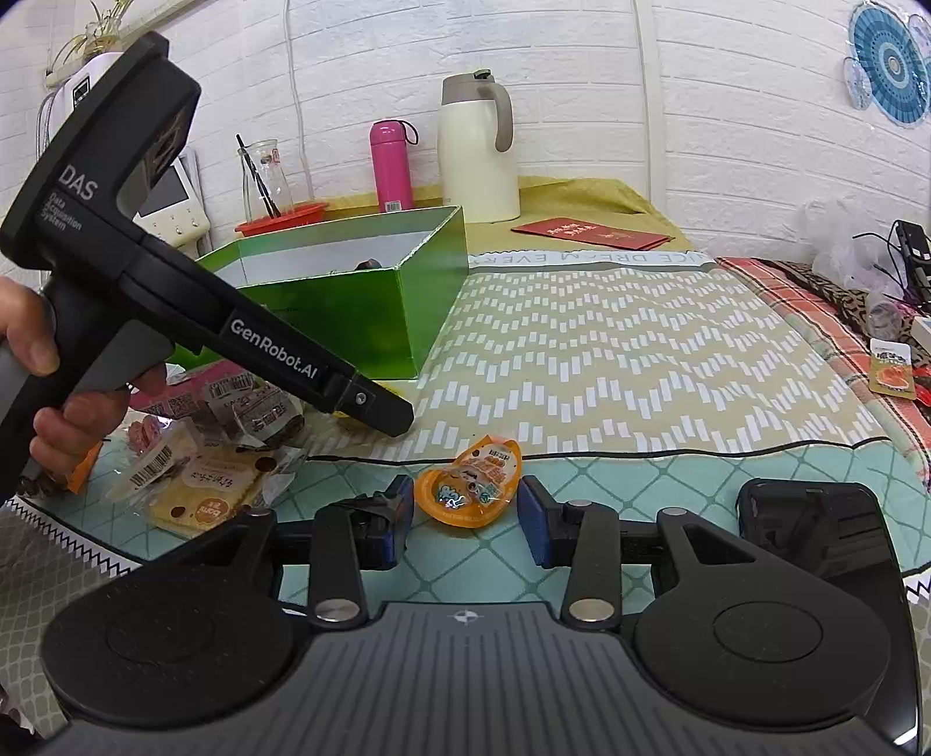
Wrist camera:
the on-screen vertical direction for getting the green box at pixel (x=379, y=318) to the orange bag at pixel (x=466, y=492) is down
the pink flask at pixel (x=389, y=140) is the destination; in depth from the camera, the green box at pixel (x=379, y=318) goes farther
toward the green box at pixel (x=379, y=318), the camera-relative depth direction for the orange bag at pixel (x=466, y=492): farther
For the pink flask at pixel (x=389, y=140) versus the green box at pixel (x=379, y=318) in the camera frame, the vertical direction is up.
